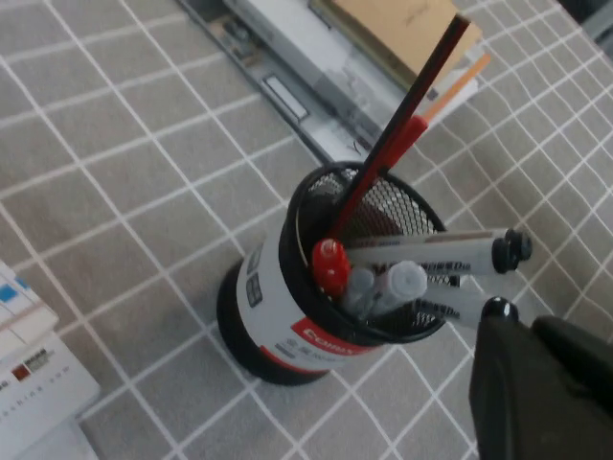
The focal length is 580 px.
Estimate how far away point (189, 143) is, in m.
0.360
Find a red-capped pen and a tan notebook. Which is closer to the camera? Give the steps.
Red-capped pen: at (328, 265), depth ≈ 22.8 cm
Tan notebook: at (383, 29), depth ≈ 45.2 cm
Depths: 22.8 < 45.2
Answer: red-capped pen
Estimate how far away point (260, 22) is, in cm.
42.4
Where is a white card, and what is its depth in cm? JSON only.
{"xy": [29, 379], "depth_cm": 25.9}
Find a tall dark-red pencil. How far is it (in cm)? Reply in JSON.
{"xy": [407, 115], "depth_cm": 24.3}
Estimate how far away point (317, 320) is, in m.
0.238
